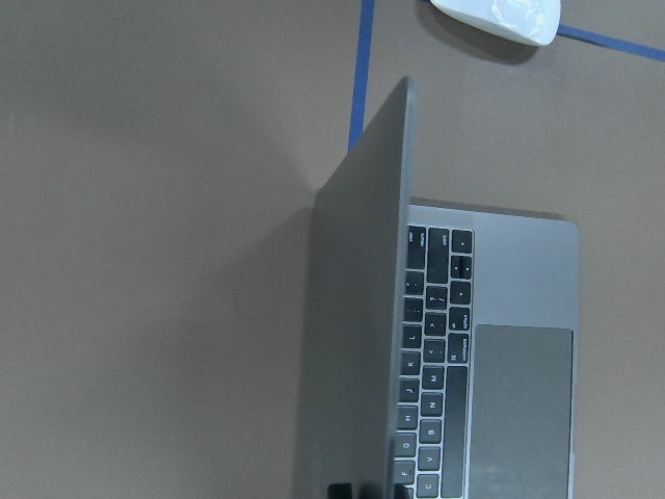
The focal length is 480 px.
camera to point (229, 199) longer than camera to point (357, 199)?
yes
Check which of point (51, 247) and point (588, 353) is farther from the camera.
point (588, 353)
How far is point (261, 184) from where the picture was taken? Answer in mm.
336 mm
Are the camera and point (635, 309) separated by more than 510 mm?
no
